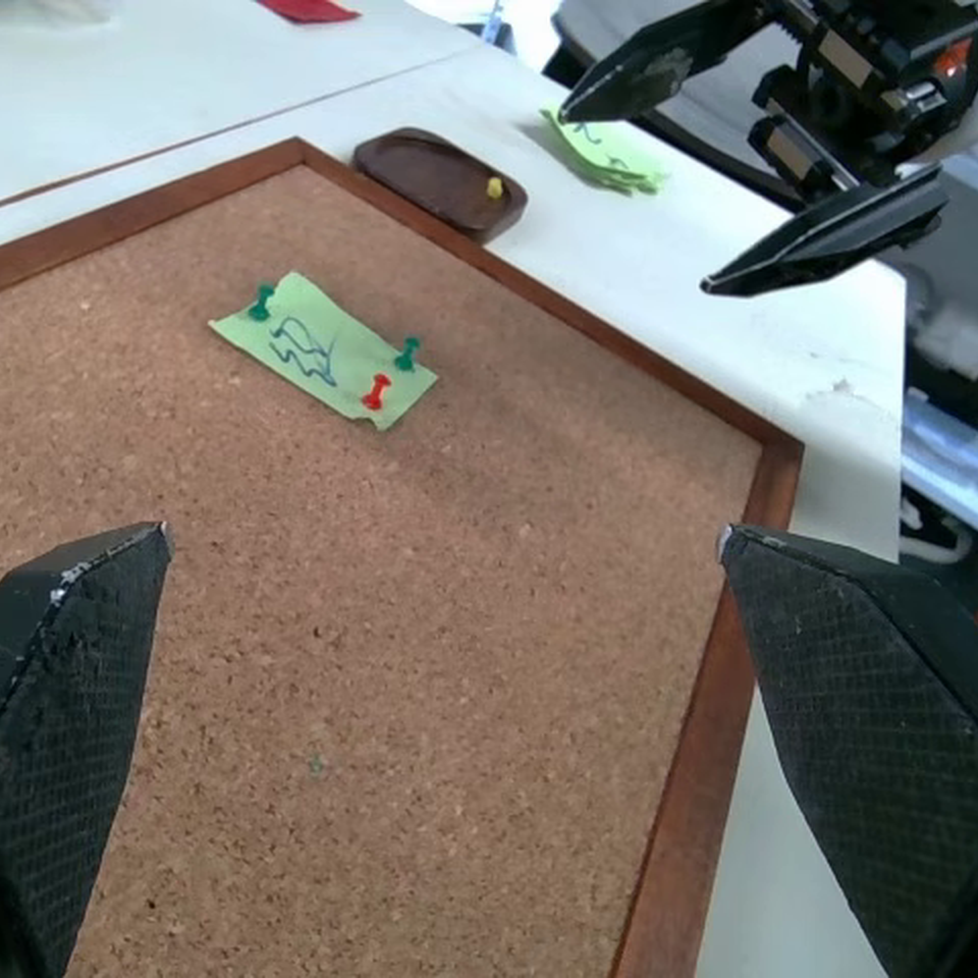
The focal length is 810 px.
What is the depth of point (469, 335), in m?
0.35
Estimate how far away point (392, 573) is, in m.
0.24
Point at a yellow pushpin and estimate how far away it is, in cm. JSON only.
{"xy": [494, 188], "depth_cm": 45.5}
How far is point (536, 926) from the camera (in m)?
0.19
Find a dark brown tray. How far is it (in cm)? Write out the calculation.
Pixel: (439, 178)
Endpoints: (372, 138), (514, 222)
Size in the image = √((514 - 372)² + (222 - 138)²) = 165 px
Physical size ≈ 9.6 cm
Distance from the camera = focal length · physical size / size in the image = 810 · 9.6 / 165 = 47.1 cm
